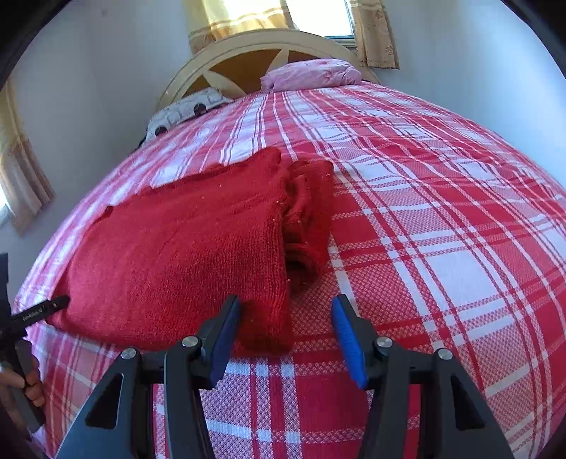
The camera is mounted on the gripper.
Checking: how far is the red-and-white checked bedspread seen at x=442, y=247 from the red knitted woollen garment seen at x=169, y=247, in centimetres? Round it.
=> about 21cm
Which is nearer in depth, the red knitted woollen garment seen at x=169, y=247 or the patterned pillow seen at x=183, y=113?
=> the red knitted woollen garment
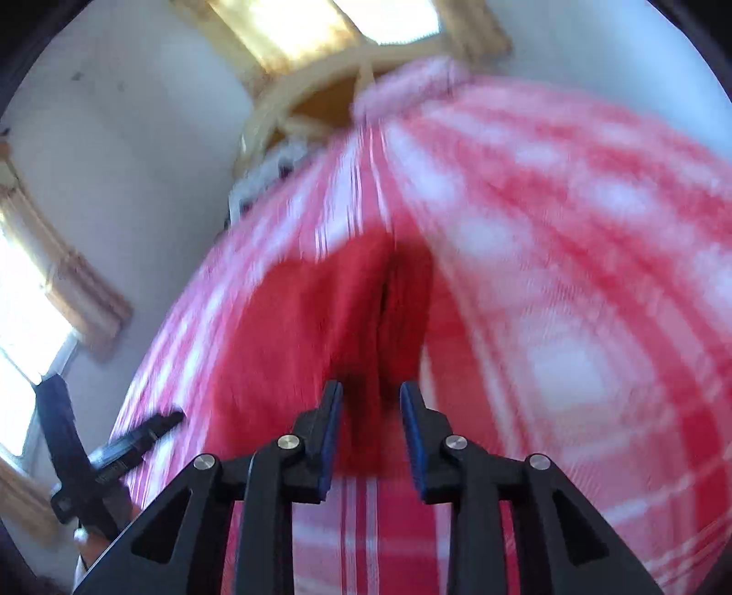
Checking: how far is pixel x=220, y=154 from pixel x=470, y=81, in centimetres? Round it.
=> about 156cm
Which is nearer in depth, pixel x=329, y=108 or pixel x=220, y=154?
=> pixel x=329, y=108
